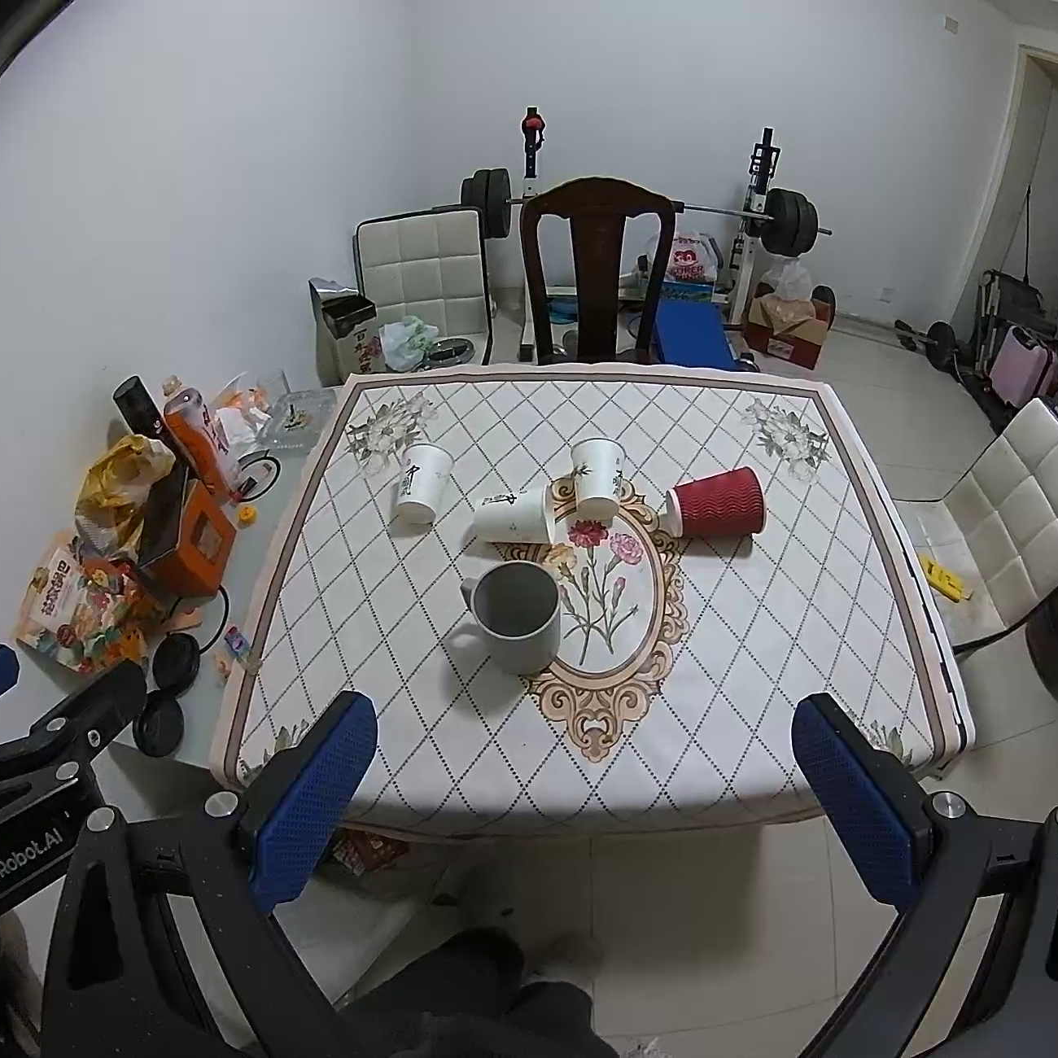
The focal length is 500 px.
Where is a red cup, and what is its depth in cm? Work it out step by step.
Position in the image: (724, 504)
Opposite edges: (706, 478), (717, 535)
Apparent size = √((717 - 706)² + (535 - 478)²) = 58 px
Physical size ≈ 7.1 cm
Distance from the camera = focal length × physical size / apparent size = 500 × 7.1 / 58 = 61.2 cm
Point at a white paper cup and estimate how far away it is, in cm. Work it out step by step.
Position in the image: (597, 461)
Opposite edges: (597, 438), (597, 520)
Apparent size = 520 - 438 = 82 px
Physical size ≈ 10.7 cm
Distance from the camera = focal length × physical size / apparent size = 500 × 10.7 / 82 = 65.2 cm
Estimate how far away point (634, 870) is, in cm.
98.2
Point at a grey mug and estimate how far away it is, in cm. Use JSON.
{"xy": [512, 604], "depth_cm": 50.9}
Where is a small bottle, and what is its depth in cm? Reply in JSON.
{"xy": [186, 413], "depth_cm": 53.7}
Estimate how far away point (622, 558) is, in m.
0.618
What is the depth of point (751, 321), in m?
2.139
